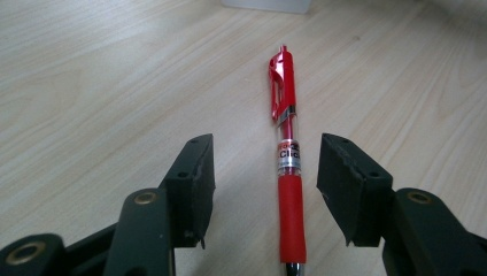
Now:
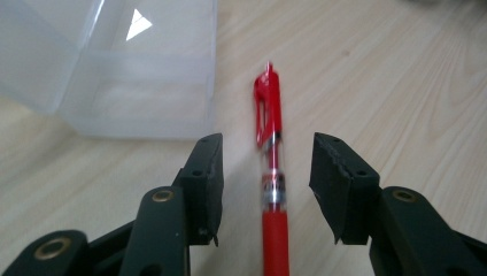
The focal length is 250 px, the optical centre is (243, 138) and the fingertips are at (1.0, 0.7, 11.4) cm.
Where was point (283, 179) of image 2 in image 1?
[297, 149]
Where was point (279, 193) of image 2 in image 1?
[294, 160]
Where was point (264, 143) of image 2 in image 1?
[279, 117]
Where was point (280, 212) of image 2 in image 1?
[295, 175]
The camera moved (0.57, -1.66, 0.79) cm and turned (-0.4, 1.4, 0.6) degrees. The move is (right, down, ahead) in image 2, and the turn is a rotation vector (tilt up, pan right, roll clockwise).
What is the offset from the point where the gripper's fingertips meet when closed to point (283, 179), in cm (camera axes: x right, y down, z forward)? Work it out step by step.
In image 1: (297, 149)
Lens distortion: small
Without the rotation = (297, 149) rotated by (0.4, -1.4, -0.6) degrees = (291, 147)
Parallax in y = 147 - 179 = -32 px
Pixels from centre = 147 - 138 = 9 px
Depth = (focal length * move down - pixels from centre * move ahead) / parallax = (250 * (-1.66) - 9 * 0.79) / (-32) = (-415 - 7.11) / (-32) = -422.11 / (-32) = 13.2 cm
Right of the camera = (x - centre x) * depth / focal length = (283 - 243) * 13.2 / 250 = 2.1 cm
Down from the camera = (y - centre y) * depth / focal length = (179 - 138) * 13.2 / 250 = 2.2 cm
From the fingertips = (right, down, depth) - fingertips = (2.1, 2.2, 13.2) - (1.0, 0.7, 11.4) = (1.1, 1.5, 1.8) cm
Is that point where the fingertips would close? no
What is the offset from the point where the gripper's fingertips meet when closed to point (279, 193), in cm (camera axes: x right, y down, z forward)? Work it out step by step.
In image 1: (294, 160)
Lens distortion: small
Without the rotation = (294, 160) rotated by (0.4, -1.4, -0.6) degrees = (288, 158)
Parallax in y = 158 - 193 = -35 px
Pixels from centre = 158 - 138 = 20 px
Depth = (focal length * move down - pixels from centre * move ahead) / parallax = (250 * (-1.66) - 20 * 0.79) / (-35) = (-415 - 15.8) / (-35) = -430.8 / (-35) = 12.3 cm
Right of the camera = (x - centre x) * depth / focal length = (279 - 243) * 12.3 / 250 = 1.8 cm
Down from the camera = (y - centre y) * depth / focal length = (193 - 138) * 12.3 / 250 = 2.7 cm
From the fingertips = (right, down, depth) - fingertips = (1.8, 2.7, 12.3) - (1.0, 0.7, 11.4) = (0.8, 2.0, 0.9) cm
Is that point where the fingertips would close? no
